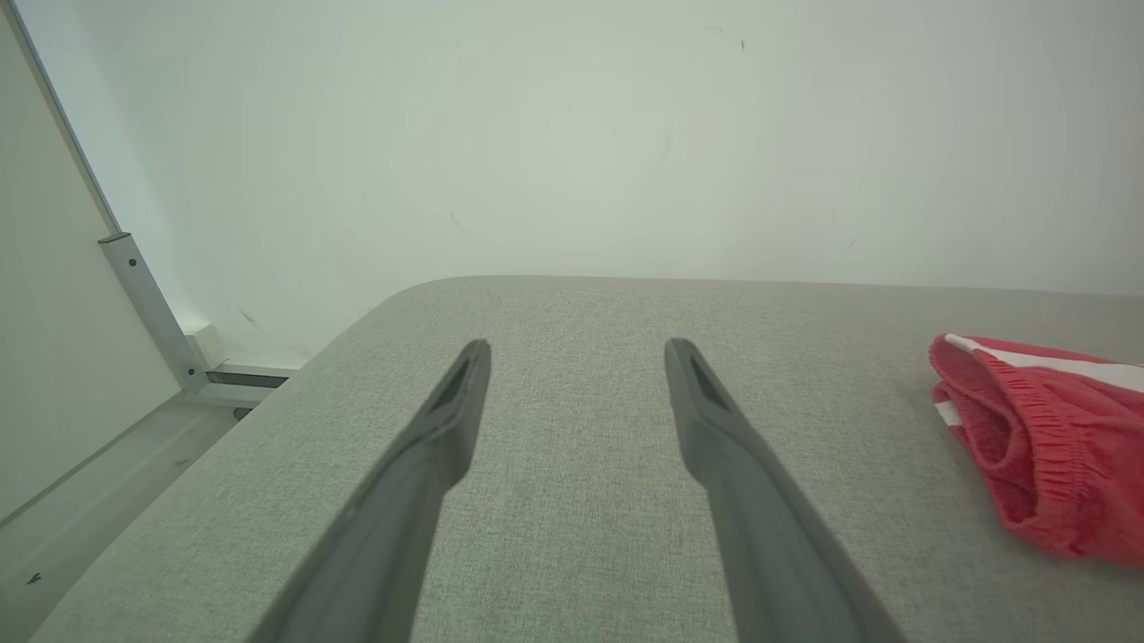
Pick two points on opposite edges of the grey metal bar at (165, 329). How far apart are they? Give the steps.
Real size ≈ 33.1 cm
Edges: (112, 236), (200, 389)
Apparent size = √((200 - 112)² + (389 - 236)²) = 177 px
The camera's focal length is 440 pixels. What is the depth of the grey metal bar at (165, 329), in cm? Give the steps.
Depth = focal length × real size / apparent size = 440 × 33.1 / 177 = 82.3 cm
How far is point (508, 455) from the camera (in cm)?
27.4
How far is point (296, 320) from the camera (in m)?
0.85
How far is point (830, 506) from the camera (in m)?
0.23
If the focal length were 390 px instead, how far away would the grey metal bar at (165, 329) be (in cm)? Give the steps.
Depth = focal length × real size / apparent size = 390 × 33.1 / 177 = 72.9 cm
